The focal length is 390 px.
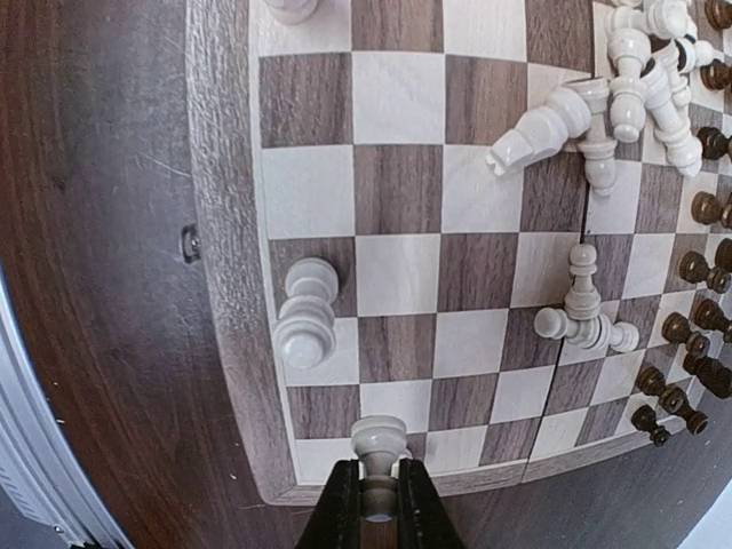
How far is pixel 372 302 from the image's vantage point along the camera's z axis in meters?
0.139

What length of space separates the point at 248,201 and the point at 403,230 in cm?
5.3

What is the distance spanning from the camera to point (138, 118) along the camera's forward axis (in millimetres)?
129

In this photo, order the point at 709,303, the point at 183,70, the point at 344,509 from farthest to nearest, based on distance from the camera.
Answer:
the point at 709,303 > the point at 183,70 > the point at 344,509

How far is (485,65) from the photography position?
0.113 meters

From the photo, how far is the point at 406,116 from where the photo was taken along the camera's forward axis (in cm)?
11.7

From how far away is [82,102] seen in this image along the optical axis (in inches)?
4.84

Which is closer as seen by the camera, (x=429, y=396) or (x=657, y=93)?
(x=657, y=93)

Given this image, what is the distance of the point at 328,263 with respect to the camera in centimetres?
13.2

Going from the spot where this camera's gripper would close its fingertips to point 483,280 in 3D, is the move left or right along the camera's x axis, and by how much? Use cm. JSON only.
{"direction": "right", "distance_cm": 4.0}

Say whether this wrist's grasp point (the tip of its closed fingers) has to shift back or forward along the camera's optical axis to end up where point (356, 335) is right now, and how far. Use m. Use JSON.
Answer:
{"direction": "forward", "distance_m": 0.052}

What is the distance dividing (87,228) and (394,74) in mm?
145

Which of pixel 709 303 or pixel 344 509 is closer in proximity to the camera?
pixel 344 509

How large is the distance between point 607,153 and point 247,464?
0.757 feet

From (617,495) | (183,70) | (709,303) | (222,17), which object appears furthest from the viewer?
(617,495)

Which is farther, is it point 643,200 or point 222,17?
point 643,200

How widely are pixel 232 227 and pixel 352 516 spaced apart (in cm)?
9.7

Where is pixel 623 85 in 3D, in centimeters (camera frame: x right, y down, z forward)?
(8.3, -6.1, 9.9)

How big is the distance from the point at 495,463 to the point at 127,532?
0.953ft

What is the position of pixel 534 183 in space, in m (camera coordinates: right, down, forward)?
(0.058, -0.031, 0.128)

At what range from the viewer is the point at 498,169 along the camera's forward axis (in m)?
0.116

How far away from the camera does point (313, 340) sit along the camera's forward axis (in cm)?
9.0

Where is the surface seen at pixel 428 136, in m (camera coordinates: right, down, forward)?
(0.018, -0.044, 0.120)

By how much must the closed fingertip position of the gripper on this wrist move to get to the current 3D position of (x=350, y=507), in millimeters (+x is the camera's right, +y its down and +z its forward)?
(-6, -6, -22)

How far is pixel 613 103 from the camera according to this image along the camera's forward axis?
0.102 m

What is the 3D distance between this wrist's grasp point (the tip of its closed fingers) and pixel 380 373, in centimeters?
6.0

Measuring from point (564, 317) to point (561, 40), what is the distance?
0.103 m
